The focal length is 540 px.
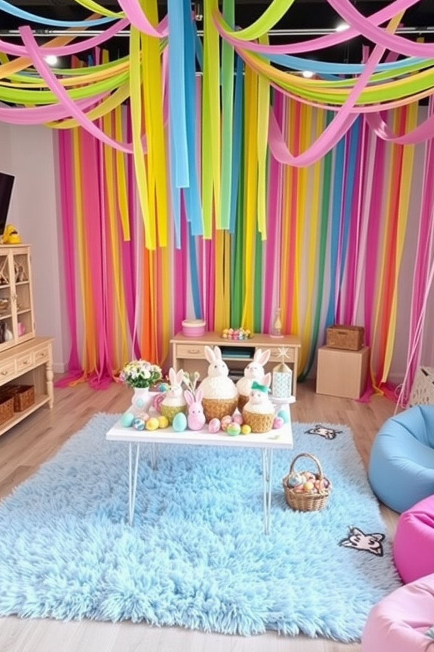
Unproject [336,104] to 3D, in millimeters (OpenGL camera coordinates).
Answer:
(658, 1217, -2997)

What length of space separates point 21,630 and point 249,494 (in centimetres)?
136

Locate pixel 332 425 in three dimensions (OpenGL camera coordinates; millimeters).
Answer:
(907, -780, -4163)

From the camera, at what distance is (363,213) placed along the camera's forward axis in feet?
16.3

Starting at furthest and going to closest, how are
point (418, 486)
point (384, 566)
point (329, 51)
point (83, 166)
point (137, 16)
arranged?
point (83, 166)
point (329, 51)
point (418, 486)
point (384, 566)
point (137, 16)

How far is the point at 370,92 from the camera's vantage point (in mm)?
2671

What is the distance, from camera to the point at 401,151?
4.81m

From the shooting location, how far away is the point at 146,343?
5337 mm

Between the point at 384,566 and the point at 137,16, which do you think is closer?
the point at 137,16

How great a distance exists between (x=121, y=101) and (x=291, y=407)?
2.79 meters

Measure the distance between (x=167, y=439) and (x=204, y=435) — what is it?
0.19 m

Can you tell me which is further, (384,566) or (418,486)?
(418,486)

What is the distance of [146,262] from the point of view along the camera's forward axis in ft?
17.2

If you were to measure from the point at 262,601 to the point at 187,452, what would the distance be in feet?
5.01

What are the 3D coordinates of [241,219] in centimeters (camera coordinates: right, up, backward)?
(23, 99, -504)

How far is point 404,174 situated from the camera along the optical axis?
477 centimetres

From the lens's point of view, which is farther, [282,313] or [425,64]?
[282,313]

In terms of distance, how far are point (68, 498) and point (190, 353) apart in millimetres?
2196

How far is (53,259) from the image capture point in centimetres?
545

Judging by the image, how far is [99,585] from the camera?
218 cm

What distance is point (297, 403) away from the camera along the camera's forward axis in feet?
15.5

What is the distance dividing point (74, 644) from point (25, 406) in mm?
2558

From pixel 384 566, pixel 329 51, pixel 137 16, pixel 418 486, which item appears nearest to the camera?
pixel 137 16
